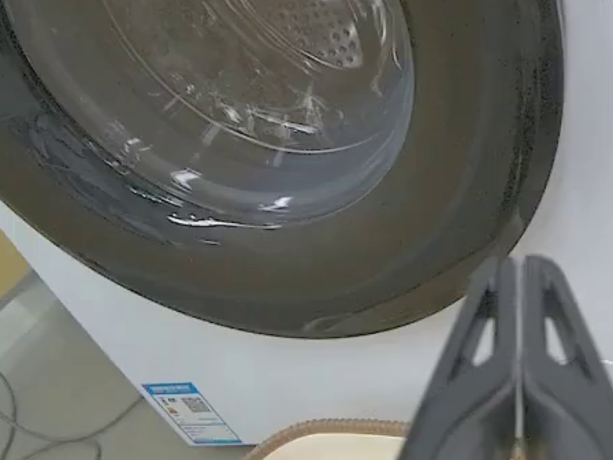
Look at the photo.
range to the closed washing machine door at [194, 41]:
545 millimeters
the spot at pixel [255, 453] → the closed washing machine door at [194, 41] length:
341 millimeters
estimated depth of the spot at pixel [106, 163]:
602 millimeters
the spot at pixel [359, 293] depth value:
530 millimeters
